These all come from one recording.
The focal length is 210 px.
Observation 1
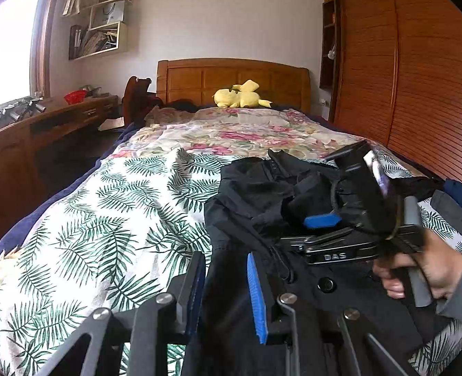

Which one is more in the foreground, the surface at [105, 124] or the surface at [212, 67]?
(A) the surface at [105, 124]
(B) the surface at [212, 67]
A
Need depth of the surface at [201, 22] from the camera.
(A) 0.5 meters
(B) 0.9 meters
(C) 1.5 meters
C
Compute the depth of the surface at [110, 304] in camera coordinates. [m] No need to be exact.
0.2 meters
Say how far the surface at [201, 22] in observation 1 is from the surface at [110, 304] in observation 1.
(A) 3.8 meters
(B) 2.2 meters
B
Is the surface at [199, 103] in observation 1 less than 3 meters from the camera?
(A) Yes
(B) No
A
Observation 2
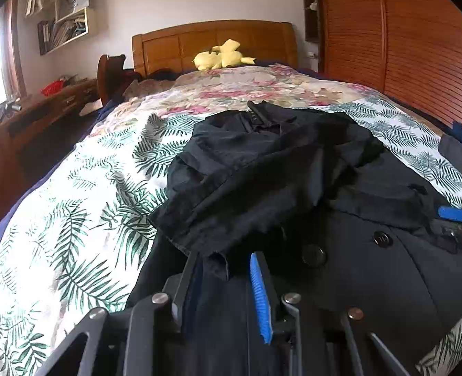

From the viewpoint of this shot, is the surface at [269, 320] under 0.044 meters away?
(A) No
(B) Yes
A
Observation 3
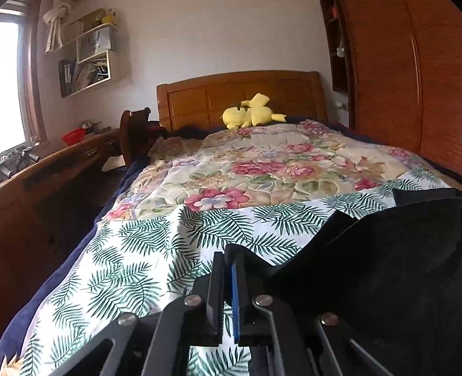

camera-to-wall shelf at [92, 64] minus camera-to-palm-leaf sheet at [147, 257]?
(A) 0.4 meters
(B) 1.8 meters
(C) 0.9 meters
C
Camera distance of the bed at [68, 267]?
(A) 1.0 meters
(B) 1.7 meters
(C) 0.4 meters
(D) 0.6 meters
C
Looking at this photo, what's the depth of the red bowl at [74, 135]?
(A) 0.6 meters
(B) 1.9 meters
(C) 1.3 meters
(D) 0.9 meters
C
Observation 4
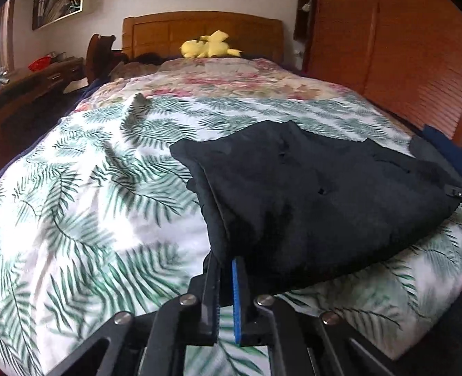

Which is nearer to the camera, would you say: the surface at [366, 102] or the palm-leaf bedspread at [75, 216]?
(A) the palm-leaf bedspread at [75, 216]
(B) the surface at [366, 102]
A
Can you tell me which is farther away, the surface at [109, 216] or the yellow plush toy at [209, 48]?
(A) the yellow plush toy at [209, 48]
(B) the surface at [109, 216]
A
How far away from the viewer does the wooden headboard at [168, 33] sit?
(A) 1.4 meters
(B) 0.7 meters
A
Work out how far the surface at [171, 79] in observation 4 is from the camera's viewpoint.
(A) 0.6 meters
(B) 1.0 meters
B
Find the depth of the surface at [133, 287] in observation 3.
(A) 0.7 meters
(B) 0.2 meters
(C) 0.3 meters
C
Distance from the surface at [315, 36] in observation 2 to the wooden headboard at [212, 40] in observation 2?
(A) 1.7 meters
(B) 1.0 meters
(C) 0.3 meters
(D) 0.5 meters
B
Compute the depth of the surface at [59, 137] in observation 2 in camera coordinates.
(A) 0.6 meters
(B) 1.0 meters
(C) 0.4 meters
B
